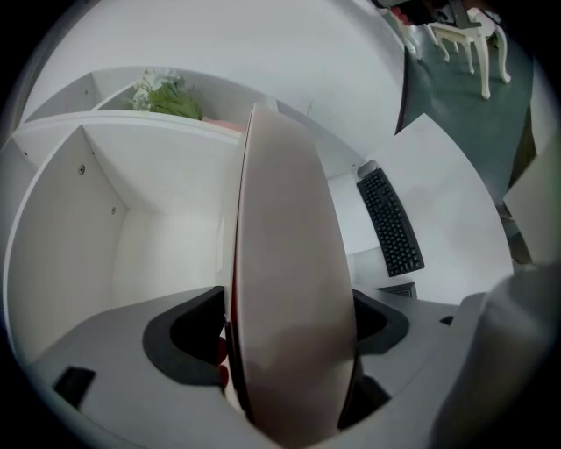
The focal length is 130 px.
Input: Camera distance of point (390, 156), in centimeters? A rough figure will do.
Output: 44
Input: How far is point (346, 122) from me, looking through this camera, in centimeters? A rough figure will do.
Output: 48
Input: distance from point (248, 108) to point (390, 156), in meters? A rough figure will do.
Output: 0.58
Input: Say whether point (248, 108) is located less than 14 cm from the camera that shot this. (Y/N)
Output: N
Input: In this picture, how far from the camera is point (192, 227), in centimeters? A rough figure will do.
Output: 28
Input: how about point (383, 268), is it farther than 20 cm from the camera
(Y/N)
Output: Y
